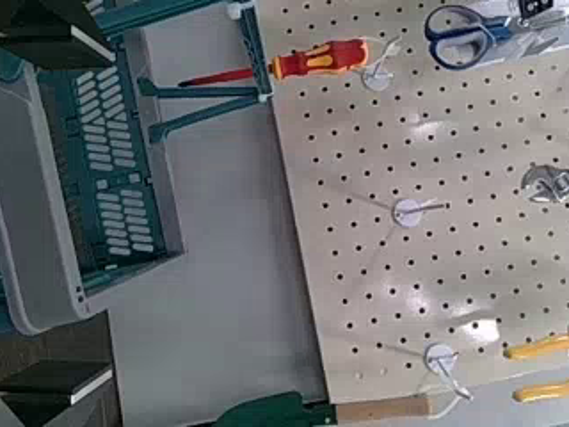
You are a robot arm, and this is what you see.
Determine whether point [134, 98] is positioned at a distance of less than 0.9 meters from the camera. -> Yep
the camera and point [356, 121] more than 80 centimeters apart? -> Nope
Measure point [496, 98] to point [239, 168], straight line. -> 33.8 centimeters
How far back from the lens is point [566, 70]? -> 46.6 centimeters
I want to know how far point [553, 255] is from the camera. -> 44.3 centimeters
